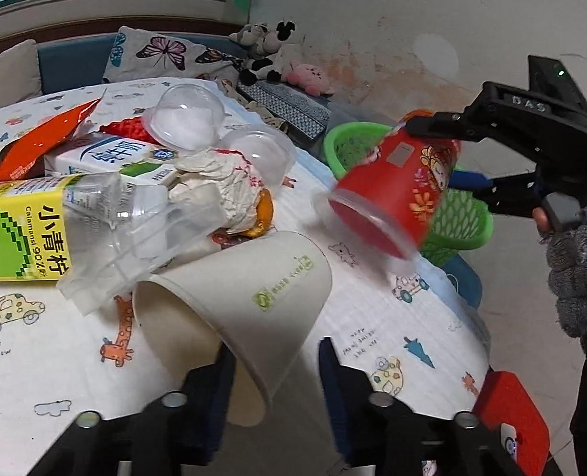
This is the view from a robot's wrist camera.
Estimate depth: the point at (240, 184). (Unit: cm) About 17.9 centimetres
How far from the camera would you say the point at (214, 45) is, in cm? About 114.1 centimetres
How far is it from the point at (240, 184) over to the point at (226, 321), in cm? About 10.7 centimetres
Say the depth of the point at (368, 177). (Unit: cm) About 18.6 centimetres
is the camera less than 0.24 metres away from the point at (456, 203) No
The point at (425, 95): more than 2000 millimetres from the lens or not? No
